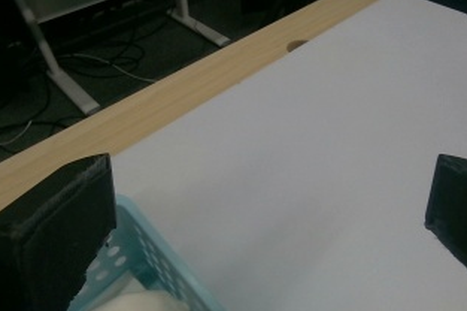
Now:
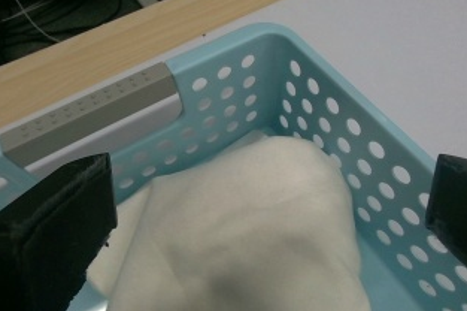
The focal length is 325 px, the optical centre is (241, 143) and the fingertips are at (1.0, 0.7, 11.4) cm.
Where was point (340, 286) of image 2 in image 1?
out of view
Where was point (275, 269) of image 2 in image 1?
out of view
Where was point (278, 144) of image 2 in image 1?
[128, 301]
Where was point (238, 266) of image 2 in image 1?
out of view
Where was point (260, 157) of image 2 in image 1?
out of view
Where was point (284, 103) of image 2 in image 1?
[143, 250]
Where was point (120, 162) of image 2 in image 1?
out of view
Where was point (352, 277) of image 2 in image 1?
out of view
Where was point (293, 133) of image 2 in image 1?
[157, 273]
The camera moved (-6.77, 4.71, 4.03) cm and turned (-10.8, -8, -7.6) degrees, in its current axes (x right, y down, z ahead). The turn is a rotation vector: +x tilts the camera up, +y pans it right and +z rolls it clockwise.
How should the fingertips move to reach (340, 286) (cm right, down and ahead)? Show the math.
Same point in image 1: out of view, so can't triangulate
Depth ~ 13.4 cm
Right of the camera = (x - centre x) * depth / focal length = (340 - 241) * 13.4 / 325 = 4.1 cm
Down from the camera = (y - centre y) * depth / focal length = (286 - 143) * 13.4 / 325 = 5.9 cm
Offset = (right, down, depth) - fingertips = (4.1, 5.9, 13.4) - (1.0, 0.7, 11.4) = (3.1, 5.2, 2.0) cm
Would closing now pinch that exact spot? no
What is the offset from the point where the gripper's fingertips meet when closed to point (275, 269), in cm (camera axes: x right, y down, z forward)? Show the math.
Same point in image 1: out of view, so can't triangulate
Depth ~ 14.3 cm
Right of the camera = (x - centre x) * depth / focal length = (275 - 241) * 14.3 / 325 = 1.5 cm
Down from the camera = (y - centre y) * depth / focal length = (269 - 143) * 14.3 / 325 = 5.5 cm
Offset = (right, down, depth) - fingertips = (1.5, 5.5, 14.3) - (1.0, 0.7, 11.4) = (0.5, 4.8, 2.9) cm
Would closing now pinch that exact spot? no
